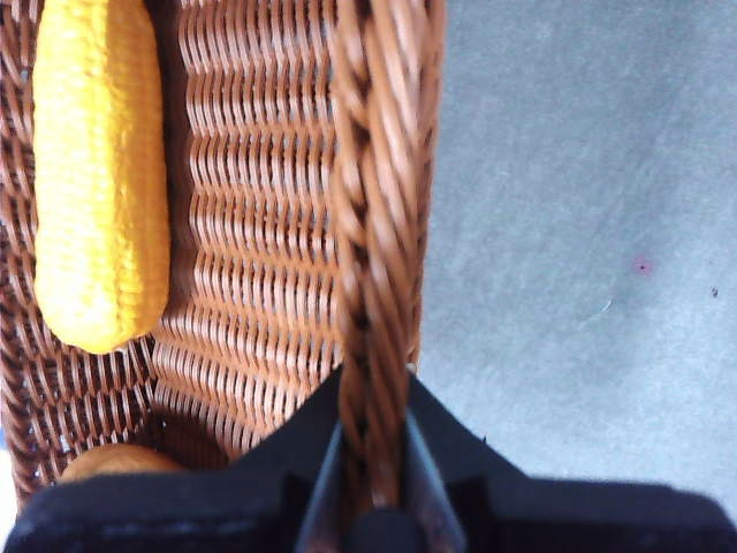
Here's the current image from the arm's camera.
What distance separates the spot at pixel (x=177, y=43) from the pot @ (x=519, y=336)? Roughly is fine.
I can't tell, because I don't see any pot.
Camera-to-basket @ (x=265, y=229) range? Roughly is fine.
18 cm
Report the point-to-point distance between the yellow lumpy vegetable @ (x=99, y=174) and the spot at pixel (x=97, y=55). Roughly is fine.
4 cm
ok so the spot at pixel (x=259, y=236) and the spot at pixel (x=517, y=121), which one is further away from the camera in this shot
the spot at pixel (x=517, y=121)
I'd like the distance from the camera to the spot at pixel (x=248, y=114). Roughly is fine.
18 cm
